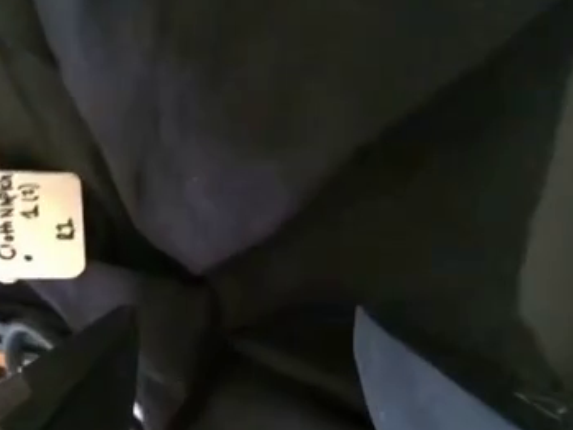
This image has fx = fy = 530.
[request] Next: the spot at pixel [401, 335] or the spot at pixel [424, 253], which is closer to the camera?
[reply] the spot at pixel [401, 335]
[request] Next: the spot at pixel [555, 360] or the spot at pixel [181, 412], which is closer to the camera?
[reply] the spot at pixel [181, 412]
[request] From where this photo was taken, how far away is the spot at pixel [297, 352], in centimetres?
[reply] about 20.3 centimeters
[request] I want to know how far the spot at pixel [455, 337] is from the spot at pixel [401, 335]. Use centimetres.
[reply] about 13.2 centimeters
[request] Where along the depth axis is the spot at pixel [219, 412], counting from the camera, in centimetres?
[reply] about 19.1 centimeters
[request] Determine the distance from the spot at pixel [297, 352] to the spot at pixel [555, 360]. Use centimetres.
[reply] about 9.7 centimeters
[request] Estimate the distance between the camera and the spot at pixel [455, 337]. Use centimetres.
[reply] about 21.4 centimeters
